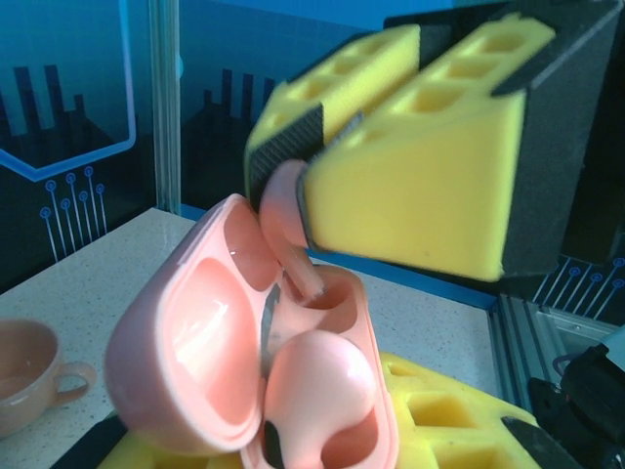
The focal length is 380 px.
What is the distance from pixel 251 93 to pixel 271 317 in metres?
0.710

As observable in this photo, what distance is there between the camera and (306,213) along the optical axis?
0.069m

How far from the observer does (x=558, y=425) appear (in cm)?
44.7

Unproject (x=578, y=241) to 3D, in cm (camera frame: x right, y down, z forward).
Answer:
(7.4, 0.2, 10.5)

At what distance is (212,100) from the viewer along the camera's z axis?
74.0cm

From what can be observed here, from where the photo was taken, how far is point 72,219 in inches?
25.03

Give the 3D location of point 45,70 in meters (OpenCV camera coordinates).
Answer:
(-0.371, -0.227, 0.523)

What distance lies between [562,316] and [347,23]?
644 mm

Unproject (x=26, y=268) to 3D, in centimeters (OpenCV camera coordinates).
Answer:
(-43.9, 5.3, 57.7)

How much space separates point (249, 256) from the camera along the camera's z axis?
0.074 m

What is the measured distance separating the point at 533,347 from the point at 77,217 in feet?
2.600

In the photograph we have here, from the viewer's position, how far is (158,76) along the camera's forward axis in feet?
2.360

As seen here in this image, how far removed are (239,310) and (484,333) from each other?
658mm

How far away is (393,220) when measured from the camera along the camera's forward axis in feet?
0.220

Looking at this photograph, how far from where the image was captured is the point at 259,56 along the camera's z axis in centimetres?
67.9

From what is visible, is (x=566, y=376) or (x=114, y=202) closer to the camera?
(x=566, y=376)

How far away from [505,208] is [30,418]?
0.480m

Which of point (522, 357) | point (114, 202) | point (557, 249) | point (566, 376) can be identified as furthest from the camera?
point (114, 202)

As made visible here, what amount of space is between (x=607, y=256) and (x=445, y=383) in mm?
69

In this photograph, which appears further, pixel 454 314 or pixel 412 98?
pixel 454 314

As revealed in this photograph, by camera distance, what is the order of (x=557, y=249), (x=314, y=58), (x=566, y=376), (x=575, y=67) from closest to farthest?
(x=575, y=67)
(x=557, y=249)
(x=566, y=376)
(x=314, y=58)

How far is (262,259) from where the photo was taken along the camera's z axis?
7.8 centimetres

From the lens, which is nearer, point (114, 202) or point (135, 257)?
point (135, 257)
